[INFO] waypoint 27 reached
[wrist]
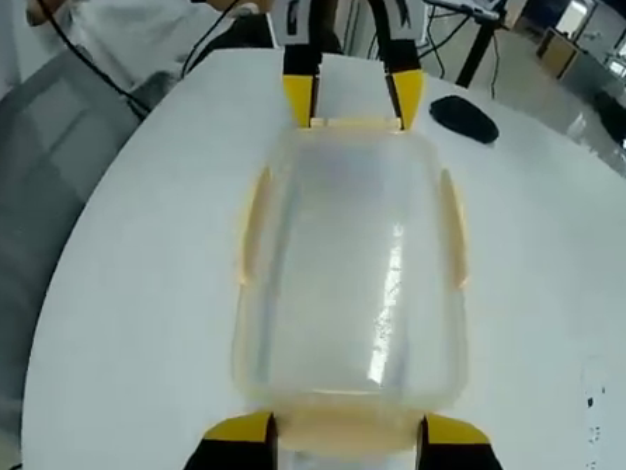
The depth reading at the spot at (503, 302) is 9.0 inches.
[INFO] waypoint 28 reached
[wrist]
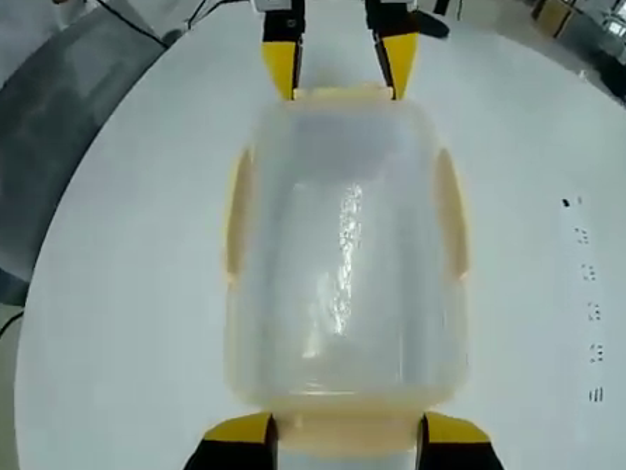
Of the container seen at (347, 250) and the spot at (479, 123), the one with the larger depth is the spot at (479, 123).
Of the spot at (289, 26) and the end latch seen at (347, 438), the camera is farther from the spot at (289, 26).
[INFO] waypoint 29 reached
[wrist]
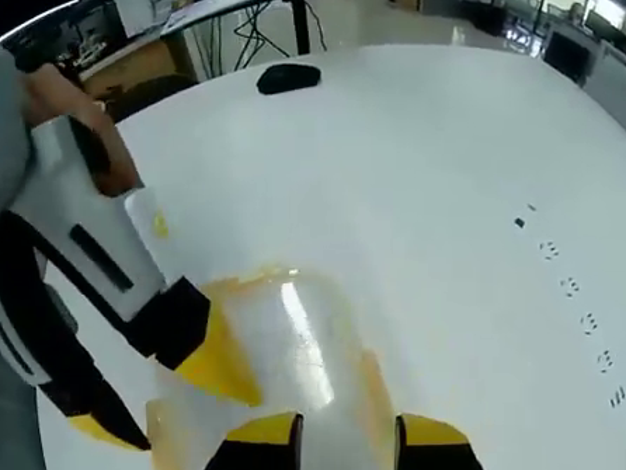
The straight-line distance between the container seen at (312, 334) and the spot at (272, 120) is 11.6 inches.
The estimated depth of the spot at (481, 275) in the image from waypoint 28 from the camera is 8.2 inches.
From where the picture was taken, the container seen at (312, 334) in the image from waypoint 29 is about 8.4 inches away.
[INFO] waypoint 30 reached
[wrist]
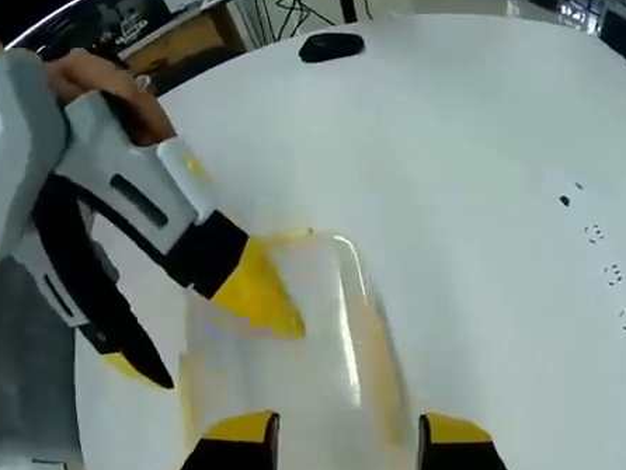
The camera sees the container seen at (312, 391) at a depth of 7.5 inches.
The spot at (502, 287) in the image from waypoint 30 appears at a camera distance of 7.3 inches.
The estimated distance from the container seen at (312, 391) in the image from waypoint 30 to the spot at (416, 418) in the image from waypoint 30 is 3.0 inches.
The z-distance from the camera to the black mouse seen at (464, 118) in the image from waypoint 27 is 13.6 inches.
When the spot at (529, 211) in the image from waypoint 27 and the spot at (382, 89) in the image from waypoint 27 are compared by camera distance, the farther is the spot at (382, 89) in the image from waypoint 27.
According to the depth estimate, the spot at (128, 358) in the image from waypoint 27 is 7.5 inches from the camera.
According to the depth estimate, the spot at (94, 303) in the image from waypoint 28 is 8.1 inches from the camera.
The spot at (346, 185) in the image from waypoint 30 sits 10.6 inches from the camera.
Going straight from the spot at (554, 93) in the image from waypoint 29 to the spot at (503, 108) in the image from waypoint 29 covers 9.8 inches.
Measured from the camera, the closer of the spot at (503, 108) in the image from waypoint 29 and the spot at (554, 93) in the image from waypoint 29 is the spot at (503, 108) in the image from waypoint 29.
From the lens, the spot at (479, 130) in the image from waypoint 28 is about 11.2 inches away.
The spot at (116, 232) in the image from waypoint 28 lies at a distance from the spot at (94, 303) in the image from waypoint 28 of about 2.7 inches.
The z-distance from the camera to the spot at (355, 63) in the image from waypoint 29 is 18.8 inches.
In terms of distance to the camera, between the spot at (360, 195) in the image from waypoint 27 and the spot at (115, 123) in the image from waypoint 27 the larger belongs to the spot at (115, 123) in the image from waypoint 27.
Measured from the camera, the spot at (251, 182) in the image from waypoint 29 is 12.4 inches away.
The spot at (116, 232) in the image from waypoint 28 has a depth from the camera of 9.3 inches.
